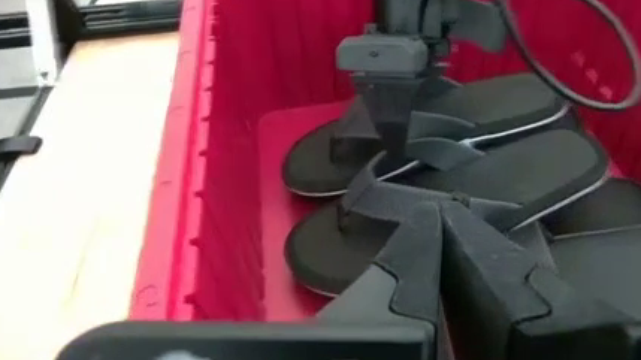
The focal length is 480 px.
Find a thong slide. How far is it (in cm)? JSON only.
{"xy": [514, 180], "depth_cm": 40.8}
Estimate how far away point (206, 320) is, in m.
0.240
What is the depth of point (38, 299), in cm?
43.3
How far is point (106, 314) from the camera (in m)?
0.423
